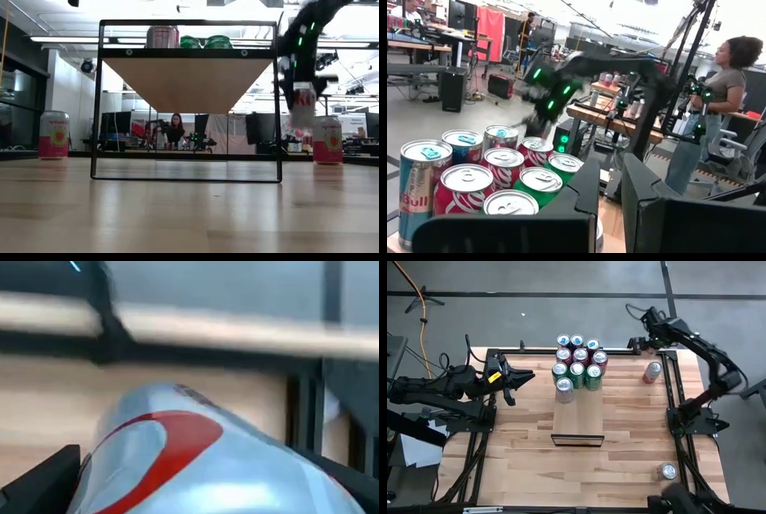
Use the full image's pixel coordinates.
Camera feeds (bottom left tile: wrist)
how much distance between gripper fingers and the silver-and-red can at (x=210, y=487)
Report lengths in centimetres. It measures 4.8 centimetres.
